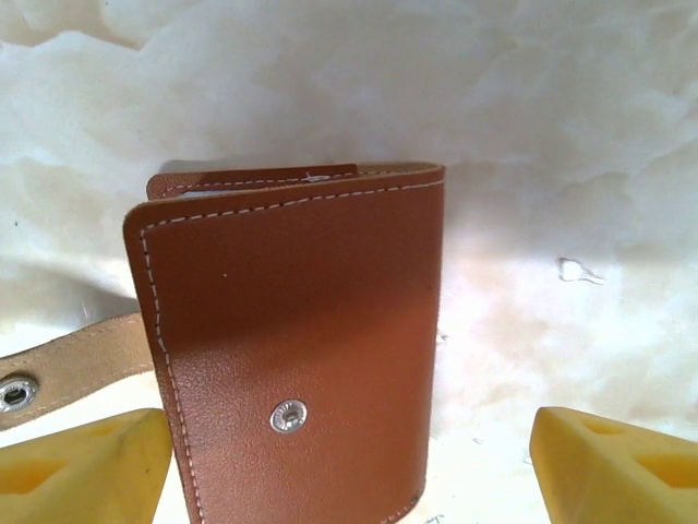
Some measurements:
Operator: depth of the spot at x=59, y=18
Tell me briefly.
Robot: The depth of the spot at x=59, y=18 is 104 mm.
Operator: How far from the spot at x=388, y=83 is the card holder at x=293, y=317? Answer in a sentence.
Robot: Measured point to point, the card holder at x=293, y=317 and the spot at x=388, y=83 are 65 mm apart.
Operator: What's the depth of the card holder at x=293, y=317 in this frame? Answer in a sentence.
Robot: Seen from the camera, the card holder at x=293, y=317 lies at a depth of 91 mm.
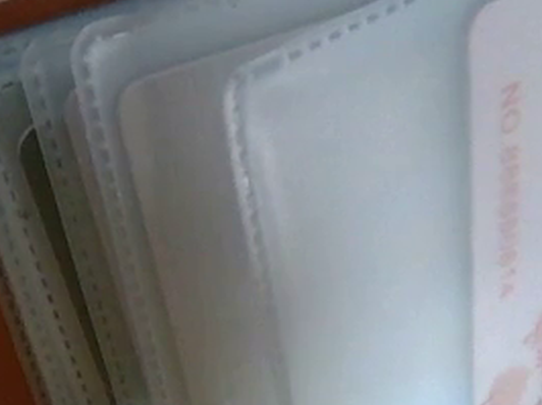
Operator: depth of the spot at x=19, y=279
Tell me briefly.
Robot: The depth of the spot at x=19, y=279 is 80 mm.
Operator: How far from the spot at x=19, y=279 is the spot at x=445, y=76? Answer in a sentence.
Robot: Measured point to point, the spot at x=445, y=76 and the spot at x=19, y=279 are 48 mm apart.
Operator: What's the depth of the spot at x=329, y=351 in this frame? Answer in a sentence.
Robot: Seen from the camera, the spot at x=329, y=351 lies at a depth of 90 mm.
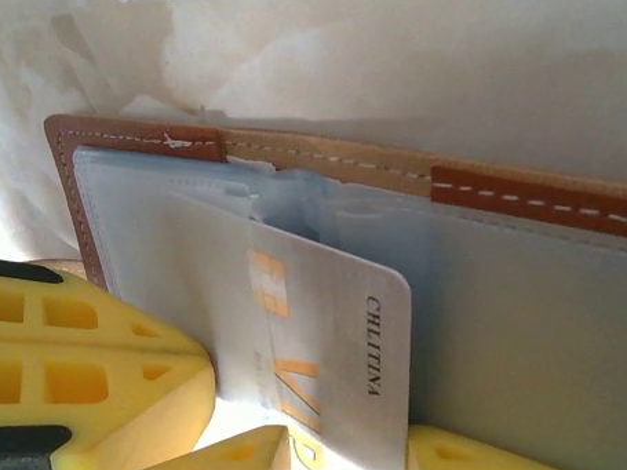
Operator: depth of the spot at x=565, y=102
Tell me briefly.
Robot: The depth of the spot at x=565, y=102 is 63 mm.
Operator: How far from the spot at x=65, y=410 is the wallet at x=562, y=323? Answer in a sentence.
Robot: Measured point to point, the wallet at x=562, y=323 and the spot at x=65, y=410 are 74 mm apart.
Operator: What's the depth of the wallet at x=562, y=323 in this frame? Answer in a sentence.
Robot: Seen from the camera, the wallet at x=562, y=323 lies at a depth of 69 mm.
